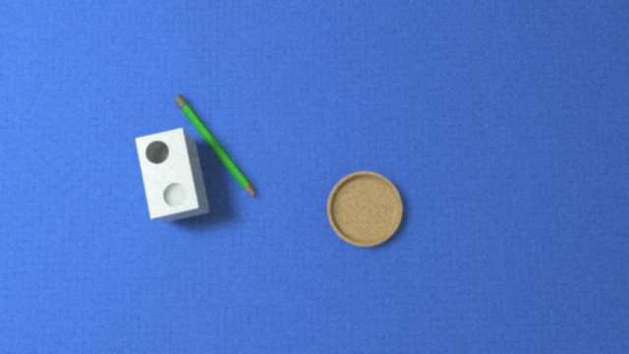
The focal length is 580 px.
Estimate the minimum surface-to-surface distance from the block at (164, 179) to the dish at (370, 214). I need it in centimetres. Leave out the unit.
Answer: 12.3
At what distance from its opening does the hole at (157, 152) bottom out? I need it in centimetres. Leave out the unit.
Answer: 2.9
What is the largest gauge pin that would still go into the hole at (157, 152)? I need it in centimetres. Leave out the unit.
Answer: 2.3
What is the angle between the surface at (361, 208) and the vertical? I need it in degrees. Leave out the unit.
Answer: 90
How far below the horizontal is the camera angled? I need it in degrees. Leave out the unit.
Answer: 83
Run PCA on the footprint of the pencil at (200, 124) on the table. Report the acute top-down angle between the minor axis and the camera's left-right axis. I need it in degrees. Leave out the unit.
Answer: 39
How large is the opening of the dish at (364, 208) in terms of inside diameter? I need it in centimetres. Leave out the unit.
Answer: 7.1
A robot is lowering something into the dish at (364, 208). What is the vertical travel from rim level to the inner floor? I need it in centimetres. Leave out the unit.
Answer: 0.9
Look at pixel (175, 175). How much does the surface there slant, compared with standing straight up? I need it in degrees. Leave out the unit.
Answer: 90
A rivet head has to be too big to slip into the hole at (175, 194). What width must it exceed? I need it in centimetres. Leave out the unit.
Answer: 2.3
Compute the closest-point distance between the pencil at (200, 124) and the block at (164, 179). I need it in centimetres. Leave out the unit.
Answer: 0.8
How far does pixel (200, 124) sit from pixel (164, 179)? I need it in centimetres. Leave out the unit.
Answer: 8.4
